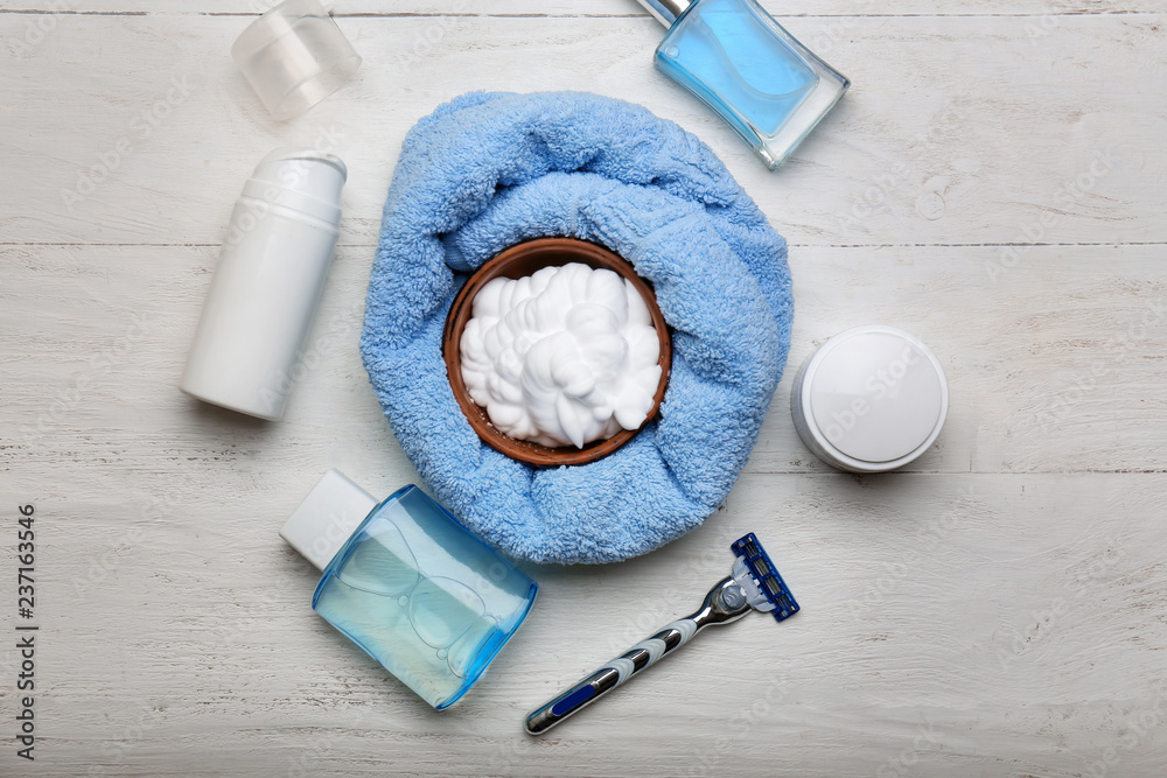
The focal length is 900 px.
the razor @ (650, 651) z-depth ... 42 cm.
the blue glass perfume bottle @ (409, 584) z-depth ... 41 cm.
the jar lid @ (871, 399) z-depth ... 39 cm.
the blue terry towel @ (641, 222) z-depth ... 38 cm.
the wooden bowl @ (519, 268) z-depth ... 41 cm.
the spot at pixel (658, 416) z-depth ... 40 cm.
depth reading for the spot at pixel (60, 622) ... 44 cm.
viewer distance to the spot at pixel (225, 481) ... 44 cm.
